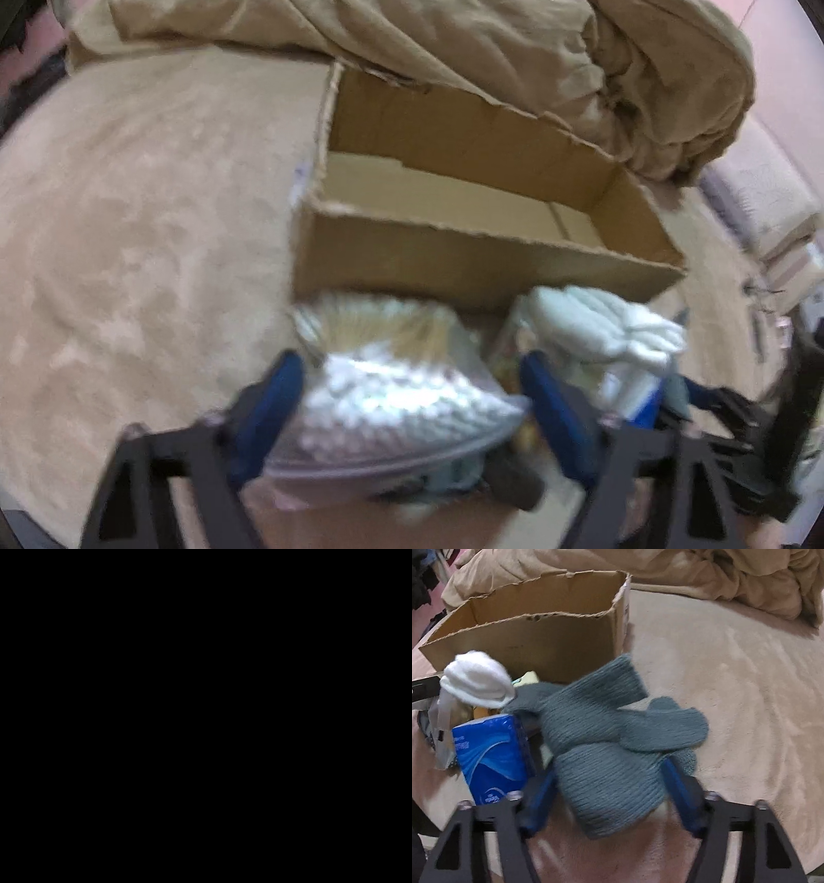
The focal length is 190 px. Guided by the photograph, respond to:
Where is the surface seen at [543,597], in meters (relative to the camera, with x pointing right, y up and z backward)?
(-0.095, 0.152, -0.191)

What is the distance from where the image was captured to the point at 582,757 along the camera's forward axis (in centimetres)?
9.6

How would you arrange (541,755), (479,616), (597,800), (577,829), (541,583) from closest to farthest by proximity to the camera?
(597,800), (577,829), (541,755), (541,583), (479,616)

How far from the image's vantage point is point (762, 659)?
183 mm

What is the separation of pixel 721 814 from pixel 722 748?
0.246 feet

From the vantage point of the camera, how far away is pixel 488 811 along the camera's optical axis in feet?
0.20

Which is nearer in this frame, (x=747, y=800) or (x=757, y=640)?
(x=747, y=800)

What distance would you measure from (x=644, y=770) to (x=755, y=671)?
181mm

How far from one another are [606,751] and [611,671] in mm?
45

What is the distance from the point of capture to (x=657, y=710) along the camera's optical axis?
12.9 centimetres

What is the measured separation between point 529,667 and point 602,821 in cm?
12.6

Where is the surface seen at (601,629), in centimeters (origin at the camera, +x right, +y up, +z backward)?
(-1.0, 5.4, -10.8)

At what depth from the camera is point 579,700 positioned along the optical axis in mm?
106

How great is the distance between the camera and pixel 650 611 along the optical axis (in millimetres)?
243

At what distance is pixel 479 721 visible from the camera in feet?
0.30

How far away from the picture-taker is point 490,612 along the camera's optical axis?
0.20 m

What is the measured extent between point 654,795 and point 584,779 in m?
0.04

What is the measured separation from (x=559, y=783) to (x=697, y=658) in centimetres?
17.6

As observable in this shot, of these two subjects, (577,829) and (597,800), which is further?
(577,829)

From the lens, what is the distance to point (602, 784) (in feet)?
0.29

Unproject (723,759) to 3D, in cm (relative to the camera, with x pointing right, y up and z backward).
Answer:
(8.0, -3.3, -12.3)

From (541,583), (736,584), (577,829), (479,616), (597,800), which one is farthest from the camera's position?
(736,584)

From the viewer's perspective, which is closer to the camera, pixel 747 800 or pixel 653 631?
pixel 747 800
